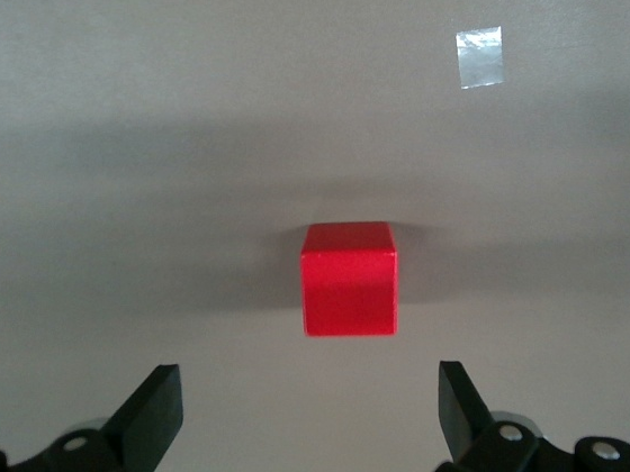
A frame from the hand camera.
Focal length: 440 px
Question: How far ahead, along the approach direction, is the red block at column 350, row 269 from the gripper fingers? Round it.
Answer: 6 centimetres.

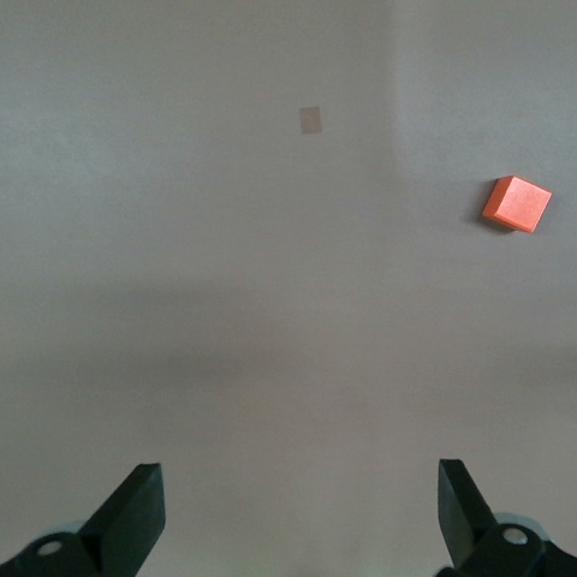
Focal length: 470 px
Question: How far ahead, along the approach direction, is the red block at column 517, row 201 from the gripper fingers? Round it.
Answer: 37 centimetres.

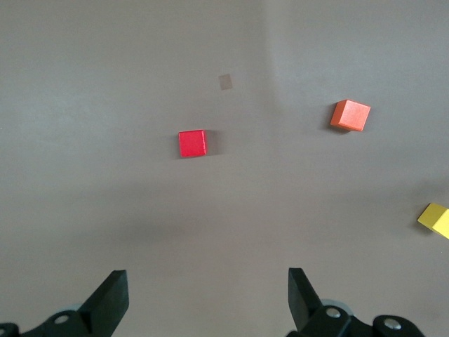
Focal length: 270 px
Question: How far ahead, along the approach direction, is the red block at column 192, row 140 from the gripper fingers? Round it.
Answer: 37 centimetres.

